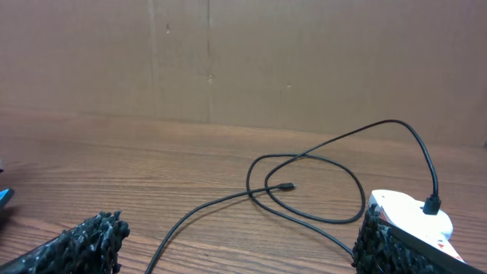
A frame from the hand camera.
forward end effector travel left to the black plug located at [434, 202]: 148 millimetres
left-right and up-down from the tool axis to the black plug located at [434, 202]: Right by 215 millimetres and down by 110 millimetres
